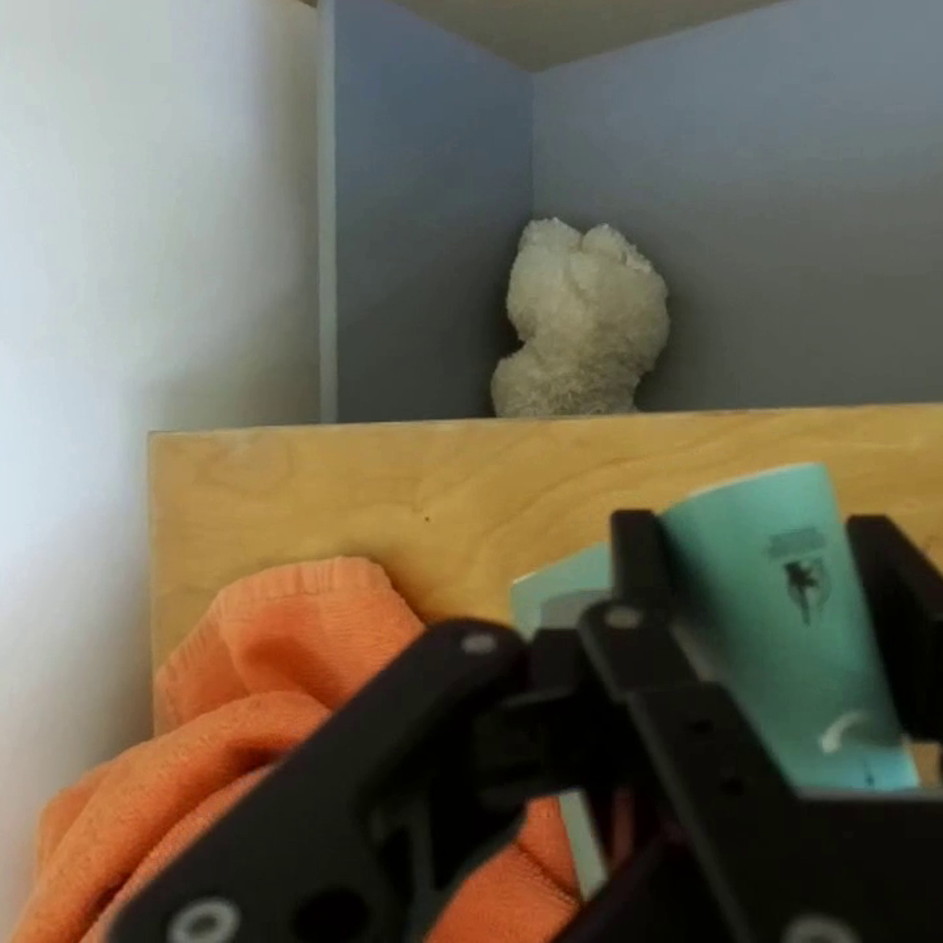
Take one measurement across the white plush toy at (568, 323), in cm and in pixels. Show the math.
True size ≈ 8.7 cm
Endpoints: (508, 313), (665, 341)
Size in pixels = sqrt((665 - 508)^2 + (341 - 313)^2) = 159 px
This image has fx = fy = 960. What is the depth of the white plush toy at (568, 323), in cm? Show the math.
Depth = focal length * true size / size in pixels = 960 * 8.7 / 159 = 52.5 cm
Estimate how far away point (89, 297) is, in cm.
46.7
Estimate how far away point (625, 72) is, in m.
0.554
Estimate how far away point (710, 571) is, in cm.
15.9
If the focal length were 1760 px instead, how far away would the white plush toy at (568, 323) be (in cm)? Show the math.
Depth = focal length * true size / size in pixels = 1760 * 8.7 / 159 = 96.3 cm
